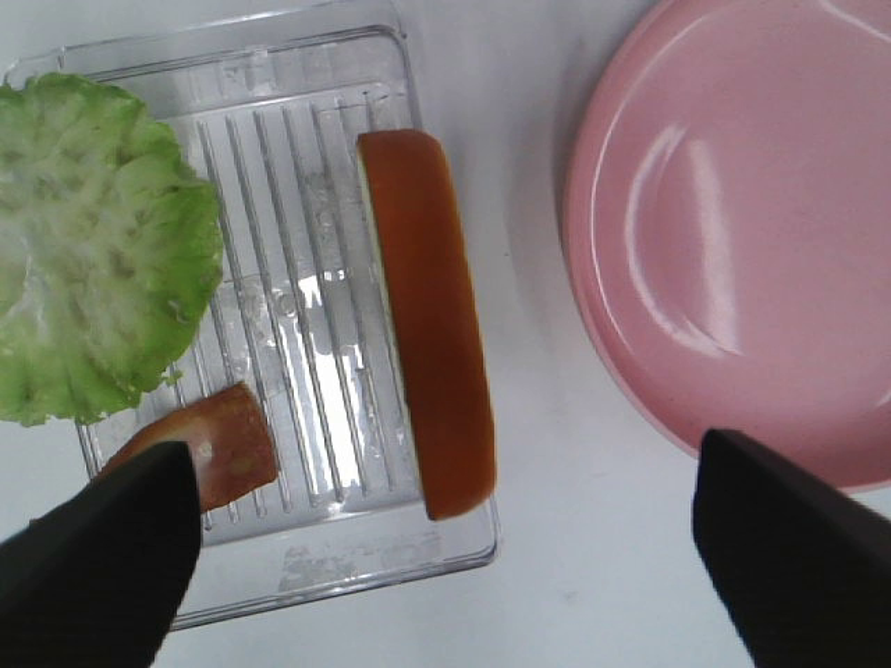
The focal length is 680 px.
Q1. How far away along the pointing direction is the lettuce seen at column 113, row 242 from the gripper fingertips?
A1. 13.7 centimeters.

Q2. Is the lettuce seen at column 113, row 242 on the left or right of the gripper as seen in the photo?
A2. Left.

